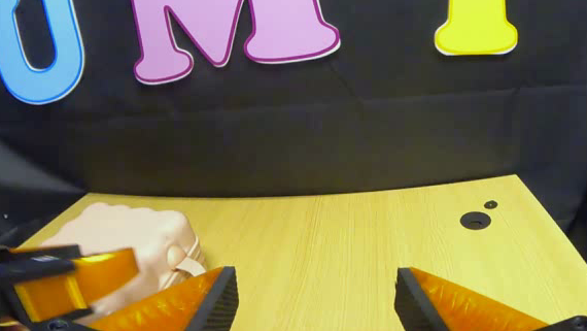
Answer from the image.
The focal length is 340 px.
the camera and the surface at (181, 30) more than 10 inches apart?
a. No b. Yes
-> b.
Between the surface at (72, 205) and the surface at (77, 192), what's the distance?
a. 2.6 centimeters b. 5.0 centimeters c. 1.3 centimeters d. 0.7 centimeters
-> b.
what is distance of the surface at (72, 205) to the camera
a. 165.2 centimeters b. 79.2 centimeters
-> b.
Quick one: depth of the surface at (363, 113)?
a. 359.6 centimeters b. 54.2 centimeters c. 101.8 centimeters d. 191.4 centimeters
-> b.
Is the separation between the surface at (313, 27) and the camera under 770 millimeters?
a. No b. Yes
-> b.
